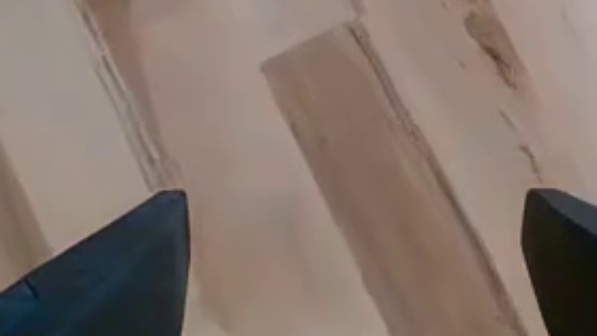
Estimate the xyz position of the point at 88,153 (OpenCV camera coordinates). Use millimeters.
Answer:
(-69, -5, 230)

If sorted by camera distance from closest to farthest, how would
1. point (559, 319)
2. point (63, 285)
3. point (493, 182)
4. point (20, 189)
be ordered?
point (63, 285), point (559, 319), point (20, 189), point (493, 182)

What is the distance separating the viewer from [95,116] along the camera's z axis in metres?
0.230

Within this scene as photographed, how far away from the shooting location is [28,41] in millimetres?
228

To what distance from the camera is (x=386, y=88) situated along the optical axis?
0.801 feet

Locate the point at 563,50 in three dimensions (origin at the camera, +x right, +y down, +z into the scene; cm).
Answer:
(9.9, -4.4, 25.4)

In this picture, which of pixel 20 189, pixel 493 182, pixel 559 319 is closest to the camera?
pixel 559 319

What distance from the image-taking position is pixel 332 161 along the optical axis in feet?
0.791

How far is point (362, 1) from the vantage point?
0.244 metres

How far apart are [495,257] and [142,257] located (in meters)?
0.188

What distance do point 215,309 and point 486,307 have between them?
0.094 meters

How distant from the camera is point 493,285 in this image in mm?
248

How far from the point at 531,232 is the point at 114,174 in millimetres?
158

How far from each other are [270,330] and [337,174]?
5.7cm

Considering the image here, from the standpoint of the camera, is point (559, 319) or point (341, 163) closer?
point (559, 319)

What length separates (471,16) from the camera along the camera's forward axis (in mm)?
249

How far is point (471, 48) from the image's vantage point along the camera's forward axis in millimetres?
249

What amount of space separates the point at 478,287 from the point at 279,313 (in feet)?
0.231

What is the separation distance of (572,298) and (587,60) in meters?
0.186

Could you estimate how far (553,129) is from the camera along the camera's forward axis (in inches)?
9.94

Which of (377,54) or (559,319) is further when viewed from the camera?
(377,54)

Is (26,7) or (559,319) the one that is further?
(26,7)

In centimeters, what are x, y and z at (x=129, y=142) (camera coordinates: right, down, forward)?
(-5.6, -0.9, 23.2)
